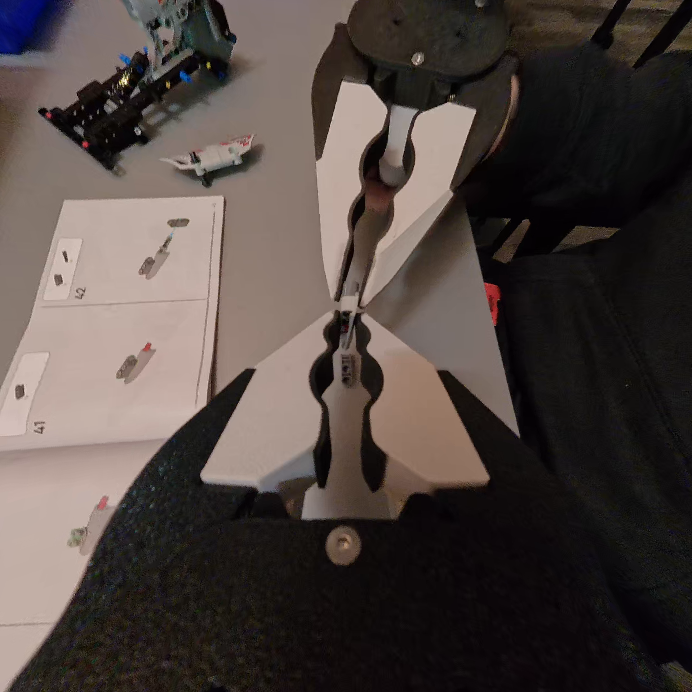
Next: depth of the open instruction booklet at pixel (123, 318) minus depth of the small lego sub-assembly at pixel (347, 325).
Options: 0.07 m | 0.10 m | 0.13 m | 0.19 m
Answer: 0.07 m
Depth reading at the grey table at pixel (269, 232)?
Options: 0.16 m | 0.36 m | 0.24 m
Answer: 0.24 m
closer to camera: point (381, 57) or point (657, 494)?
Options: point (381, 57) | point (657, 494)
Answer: point (381, 57)
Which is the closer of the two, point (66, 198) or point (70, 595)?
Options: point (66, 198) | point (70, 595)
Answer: point (70, 595)
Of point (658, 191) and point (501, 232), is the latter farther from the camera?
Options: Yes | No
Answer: Yes
